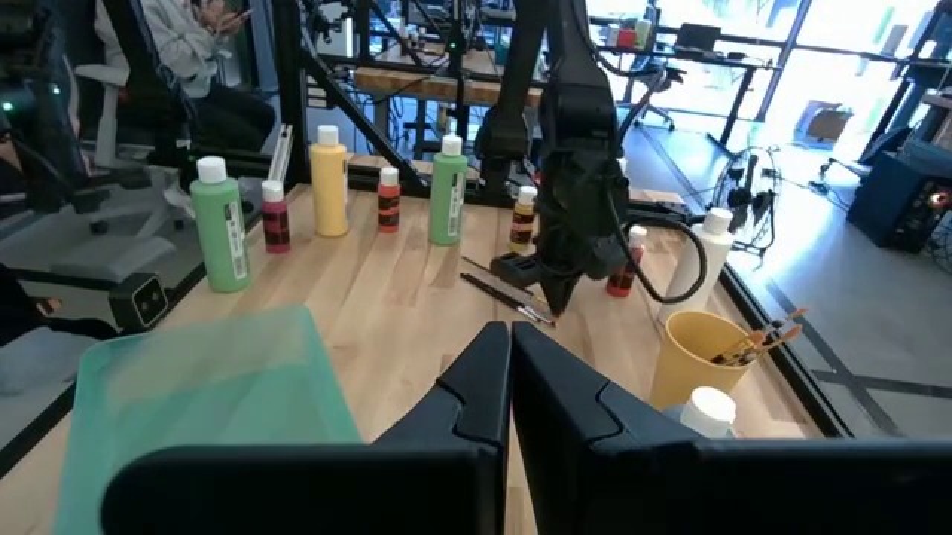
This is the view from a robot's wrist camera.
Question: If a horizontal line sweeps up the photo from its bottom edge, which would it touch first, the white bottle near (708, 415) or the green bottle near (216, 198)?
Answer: The white bottle.

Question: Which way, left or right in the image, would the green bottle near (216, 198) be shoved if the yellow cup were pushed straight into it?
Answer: Left.

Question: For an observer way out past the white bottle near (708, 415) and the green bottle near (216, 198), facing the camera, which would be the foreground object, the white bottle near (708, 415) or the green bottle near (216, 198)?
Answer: The green bottle.

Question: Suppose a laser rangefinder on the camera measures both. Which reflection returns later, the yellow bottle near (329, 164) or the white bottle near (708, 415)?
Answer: The yellow bottle.

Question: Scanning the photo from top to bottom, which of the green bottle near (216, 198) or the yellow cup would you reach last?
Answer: The yellow cup.

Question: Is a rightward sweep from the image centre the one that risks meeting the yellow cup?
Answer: Yes.

